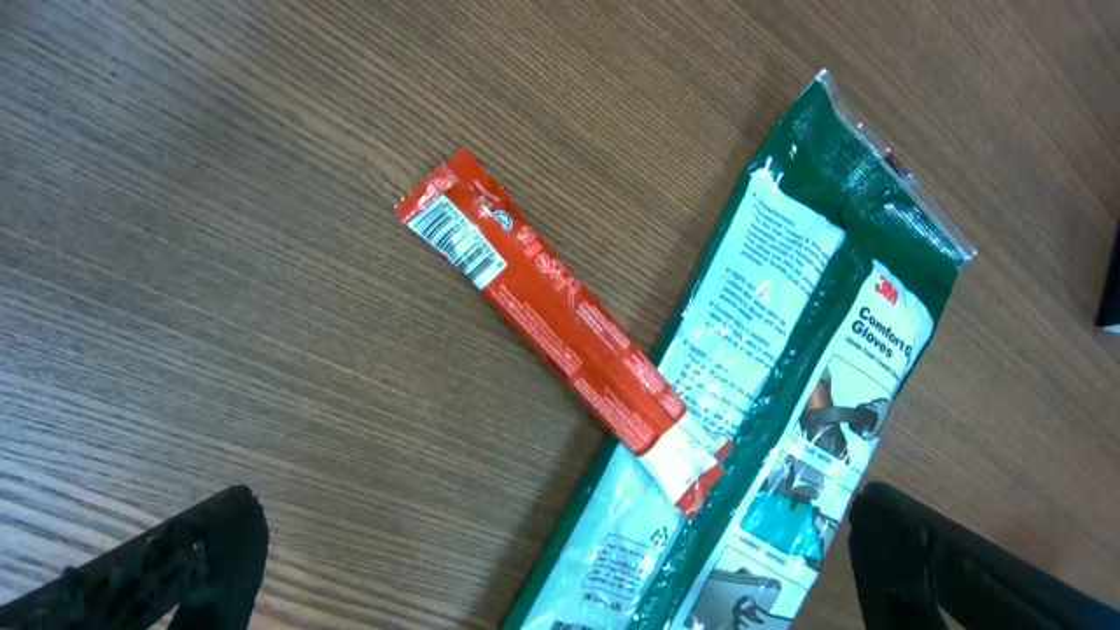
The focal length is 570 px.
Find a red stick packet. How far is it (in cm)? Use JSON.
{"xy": [457, 210], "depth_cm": 19.3}
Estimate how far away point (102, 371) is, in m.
0.164
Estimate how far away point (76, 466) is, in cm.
16.5
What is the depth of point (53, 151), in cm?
15.5
